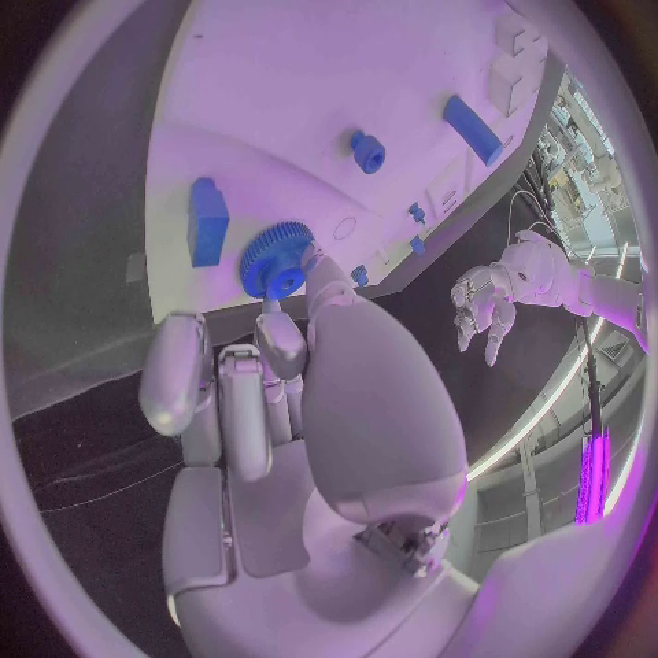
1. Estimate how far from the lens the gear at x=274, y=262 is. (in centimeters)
11.3 centimeters
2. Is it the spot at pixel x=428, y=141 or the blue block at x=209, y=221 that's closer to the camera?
The blue block at x=209, y=221
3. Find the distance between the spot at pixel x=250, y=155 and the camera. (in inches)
2.4 inches
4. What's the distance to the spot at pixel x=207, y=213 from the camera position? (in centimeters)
5.2 centimeters
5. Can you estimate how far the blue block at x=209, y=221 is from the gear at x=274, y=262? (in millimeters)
61 millimeters
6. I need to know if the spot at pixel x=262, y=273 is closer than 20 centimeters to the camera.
Yes
